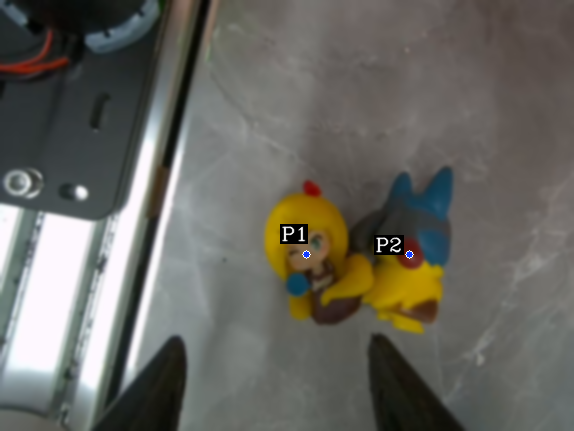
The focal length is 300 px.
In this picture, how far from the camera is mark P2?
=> 11.7 centimeters
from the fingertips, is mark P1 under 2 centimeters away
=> no
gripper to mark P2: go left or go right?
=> right
